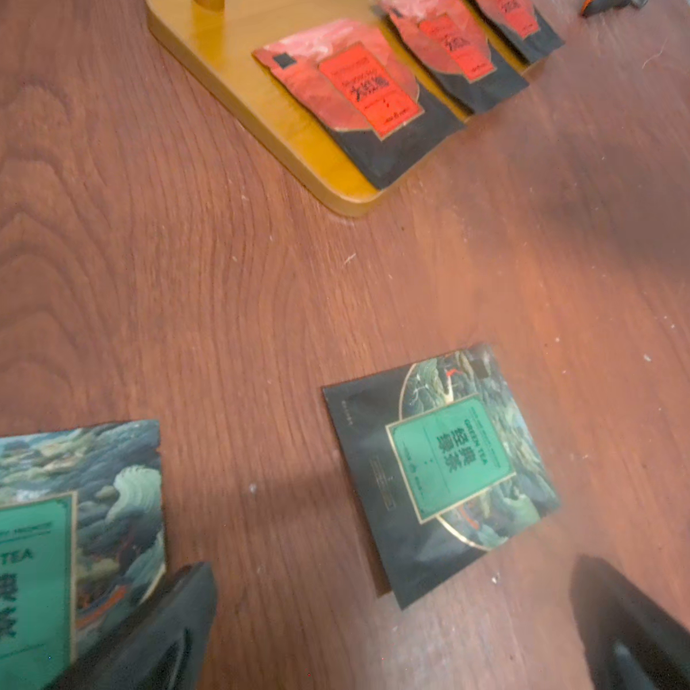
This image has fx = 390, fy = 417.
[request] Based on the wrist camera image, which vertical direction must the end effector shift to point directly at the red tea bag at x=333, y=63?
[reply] up
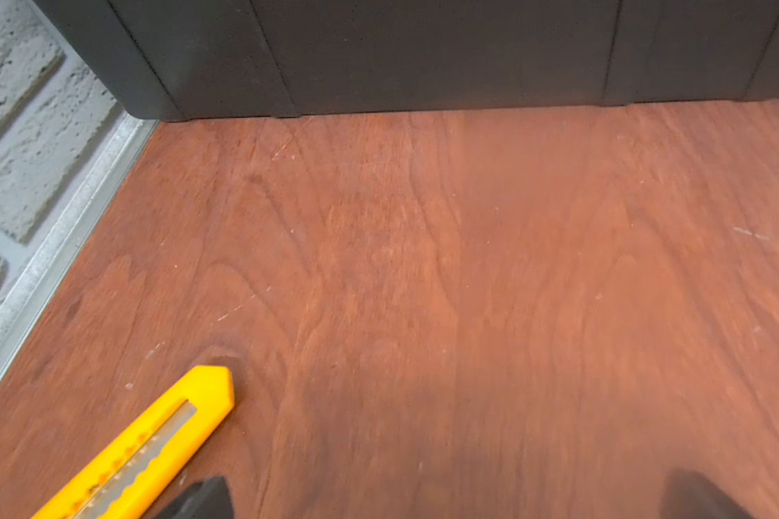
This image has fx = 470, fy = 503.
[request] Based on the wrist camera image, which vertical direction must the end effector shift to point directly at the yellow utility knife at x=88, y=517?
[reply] down
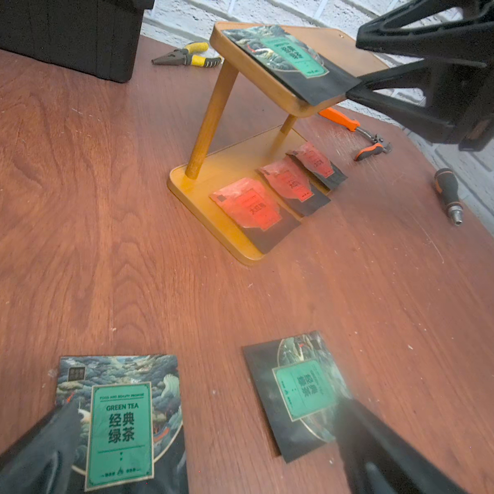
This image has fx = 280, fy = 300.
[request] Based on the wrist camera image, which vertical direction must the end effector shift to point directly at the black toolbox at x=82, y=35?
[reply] up
